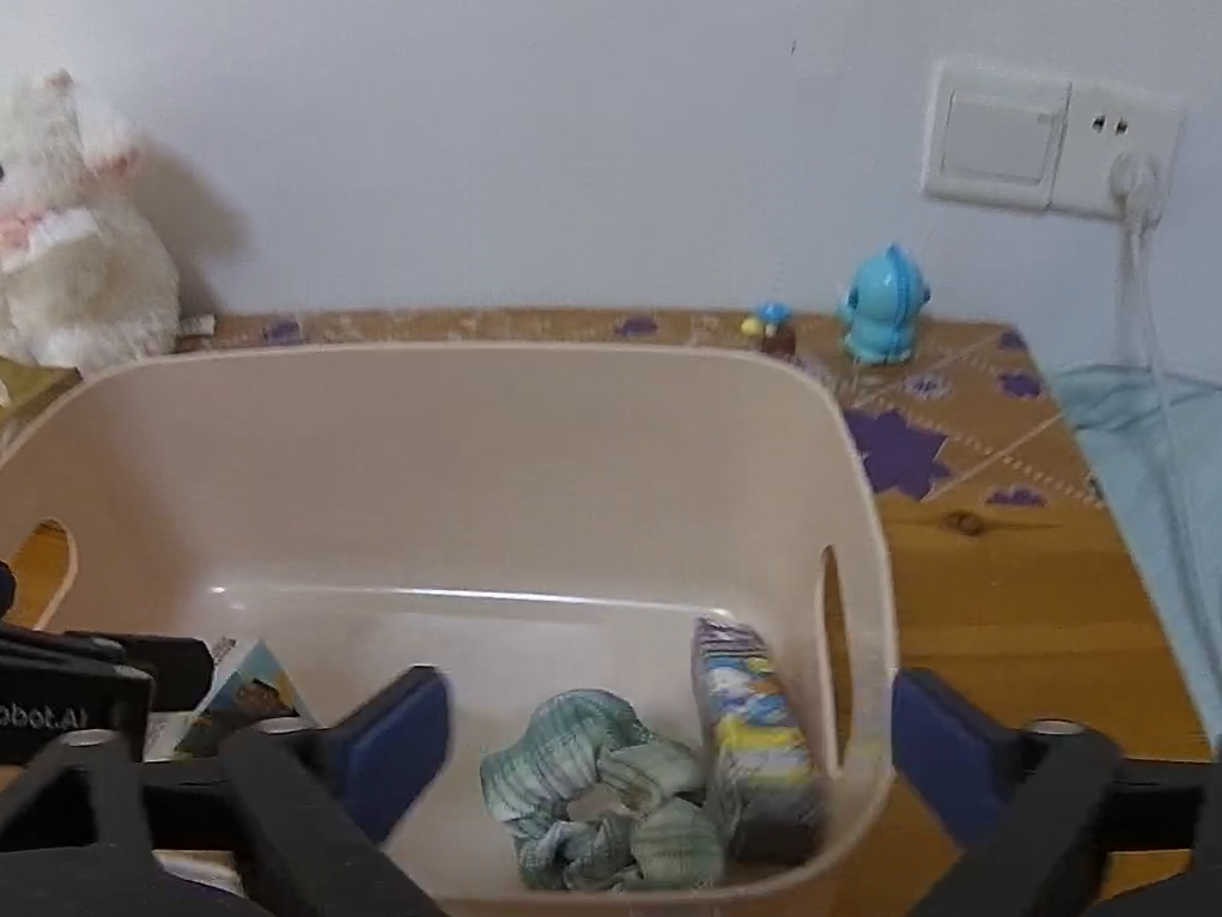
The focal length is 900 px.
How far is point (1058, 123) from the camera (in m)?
0.500
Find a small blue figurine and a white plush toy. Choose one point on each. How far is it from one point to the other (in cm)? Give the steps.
Small blue figurine: at (886, 296), depth ≈ 51.0 cm
White plush toy: at (68, 274), depth ≈ 44.5 cm
Difference in the image plane ≈ 49.3 cm
Depth difference = 51.0 − 44.5 = 6.5 cm
Straight-line distance = √(difference in the image plane² + depth difference²) = √(49.3² + 6.5²) = 49.7 cm
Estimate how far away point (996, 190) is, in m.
0.532
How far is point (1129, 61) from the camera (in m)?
0.474
